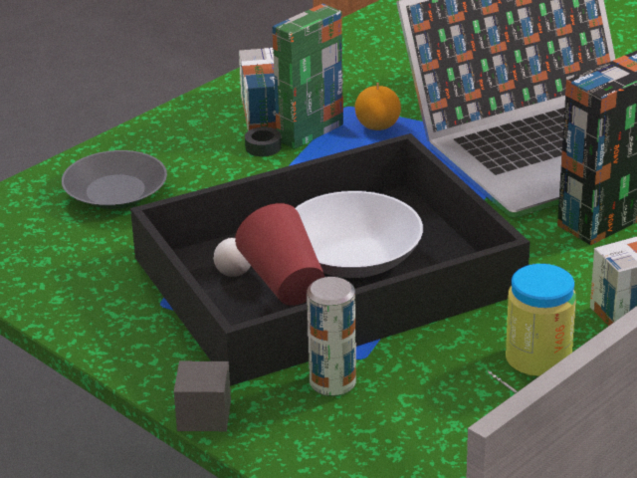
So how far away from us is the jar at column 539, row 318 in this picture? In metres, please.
1.98 m
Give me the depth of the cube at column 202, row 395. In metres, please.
1.94 m
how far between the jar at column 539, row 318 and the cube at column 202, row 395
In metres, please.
0.39 m
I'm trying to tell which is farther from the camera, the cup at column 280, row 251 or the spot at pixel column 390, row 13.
the spot at pixel column 390, row 13
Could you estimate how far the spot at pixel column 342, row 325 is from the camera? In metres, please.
1.95 m
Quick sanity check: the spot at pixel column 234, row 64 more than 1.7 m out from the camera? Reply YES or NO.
YES
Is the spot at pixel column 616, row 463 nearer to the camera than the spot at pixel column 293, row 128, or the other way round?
the spot at pixel column 616, row 463
